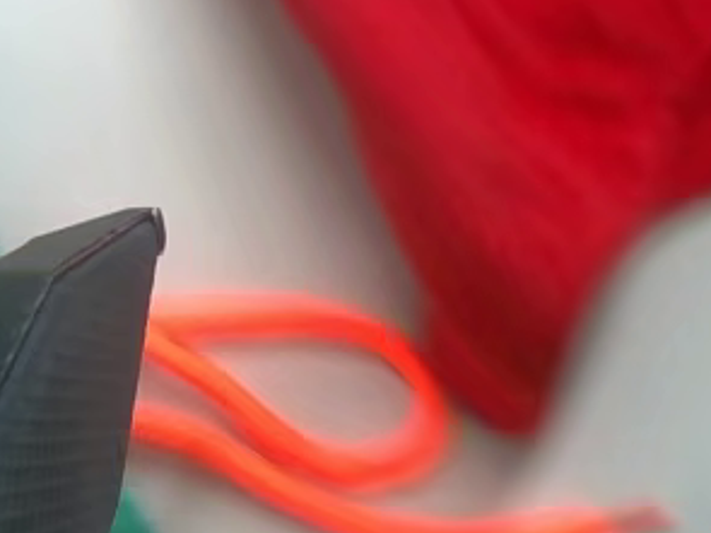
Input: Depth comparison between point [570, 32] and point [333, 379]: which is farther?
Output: point [570, 32]
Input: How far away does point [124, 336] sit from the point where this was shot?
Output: approx. 3.5 in
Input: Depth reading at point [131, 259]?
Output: approx. 3.6 in
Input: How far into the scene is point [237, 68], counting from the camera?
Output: approx. 6.7 in
